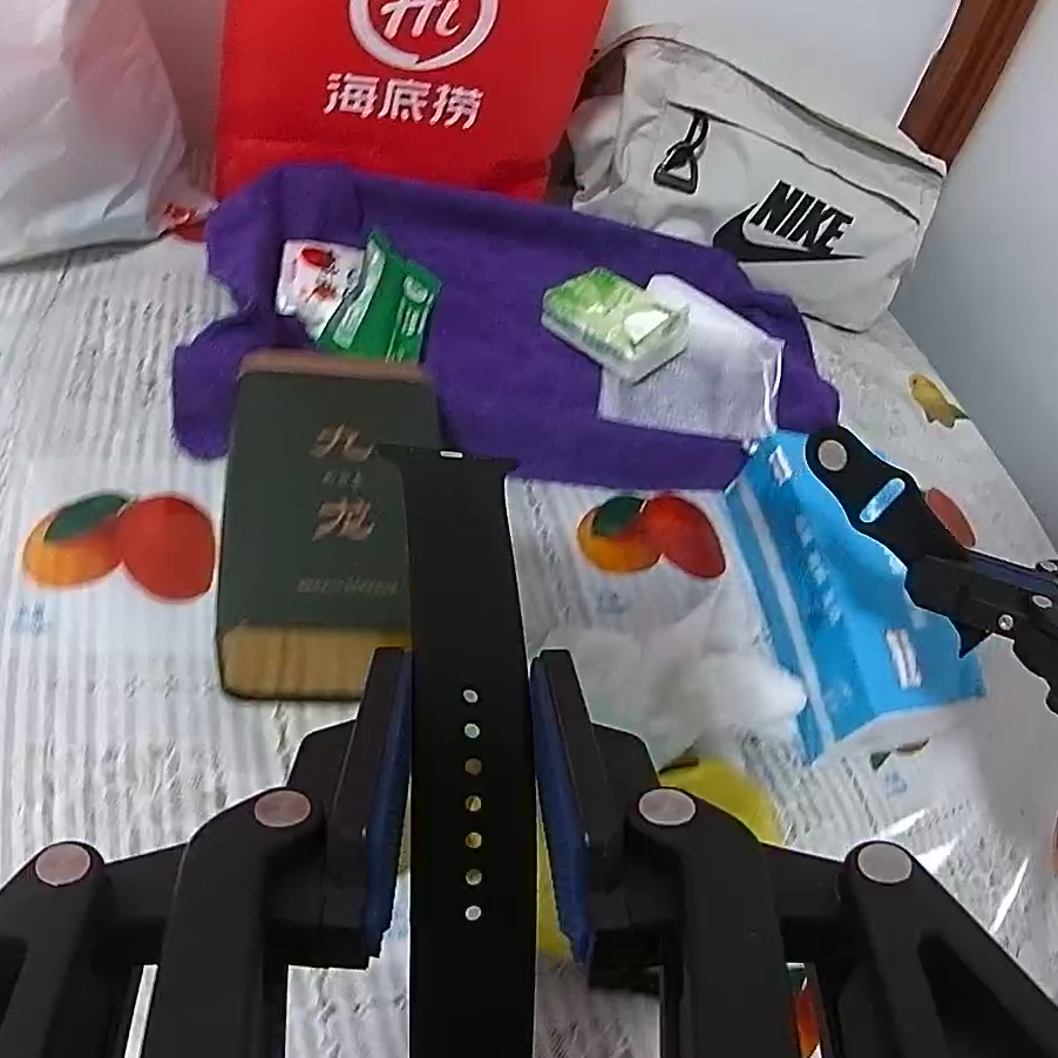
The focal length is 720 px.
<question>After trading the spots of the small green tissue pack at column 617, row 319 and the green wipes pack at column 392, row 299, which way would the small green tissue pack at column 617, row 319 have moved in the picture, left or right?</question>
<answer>left</answer>
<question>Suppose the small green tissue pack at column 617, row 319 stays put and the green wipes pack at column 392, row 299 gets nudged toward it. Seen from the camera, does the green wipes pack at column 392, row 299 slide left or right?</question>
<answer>right</answer>
